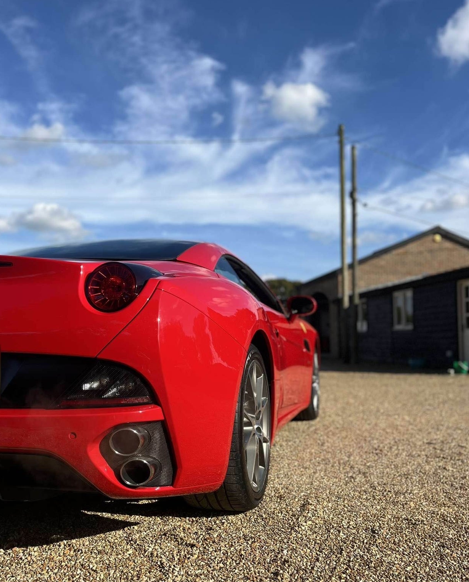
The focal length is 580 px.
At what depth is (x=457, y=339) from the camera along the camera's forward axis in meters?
15.8

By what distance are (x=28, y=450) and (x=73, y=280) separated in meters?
0.62

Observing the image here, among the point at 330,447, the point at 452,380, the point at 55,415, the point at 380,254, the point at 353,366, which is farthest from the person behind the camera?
the point at 380,254

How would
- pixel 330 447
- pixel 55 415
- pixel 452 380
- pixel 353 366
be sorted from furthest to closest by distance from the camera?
pixel 353 366 > pixel 452 380 > pixel 330 447 > pixel 55 415

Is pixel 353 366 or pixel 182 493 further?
pixel 353 366

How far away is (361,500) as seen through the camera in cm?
308

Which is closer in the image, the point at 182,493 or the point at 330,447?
the point at 182,493

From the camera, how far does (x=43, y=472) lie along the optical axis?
206 cm

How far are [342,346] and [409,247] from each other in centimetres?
972

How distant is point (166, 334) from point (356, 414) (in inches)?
186

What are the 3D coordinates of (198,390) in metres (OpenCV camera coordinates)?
(-0.14, 0.38, 2.25)

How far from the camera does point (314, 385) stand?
219 inches

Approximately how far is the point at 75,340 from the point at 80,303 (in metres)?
0.13

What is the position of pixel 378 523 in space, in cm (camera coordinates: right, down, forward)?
(67, 108, 273)

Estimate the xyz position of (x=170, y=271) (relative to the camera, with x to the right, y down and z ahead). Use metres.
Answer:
(-0.26, -0.08, 2.41)

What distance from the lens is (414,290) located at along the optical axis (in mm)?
18084

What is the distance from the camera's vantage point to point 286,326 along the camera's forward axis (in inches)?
156

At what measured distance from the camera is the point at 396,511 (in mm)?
2926

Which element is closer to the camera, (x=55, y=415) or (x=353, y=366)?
(x=55, y=415)

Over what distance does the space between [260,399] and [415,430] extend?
3.00 m

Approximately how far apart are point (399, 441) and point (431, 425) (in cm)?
111

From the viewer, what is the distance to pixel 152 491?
2129 millimetres

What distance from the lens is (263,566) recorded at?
2218 mm
